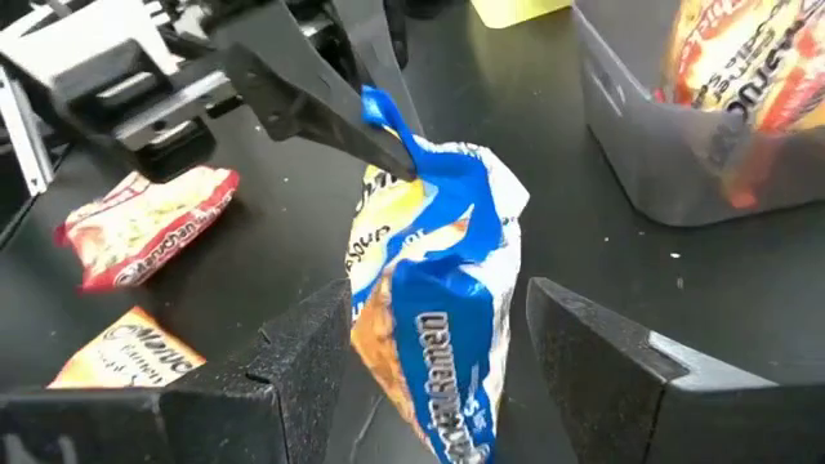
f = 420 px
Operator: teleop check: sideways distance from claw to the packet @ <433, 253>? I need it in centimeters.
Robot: Left 0.4 cm
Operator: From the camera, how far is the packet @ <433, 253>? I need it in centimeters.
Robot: 12.0 cm
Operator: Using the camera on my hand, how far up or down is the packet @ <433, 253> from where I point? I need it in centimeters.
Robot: Up 0.7 cm
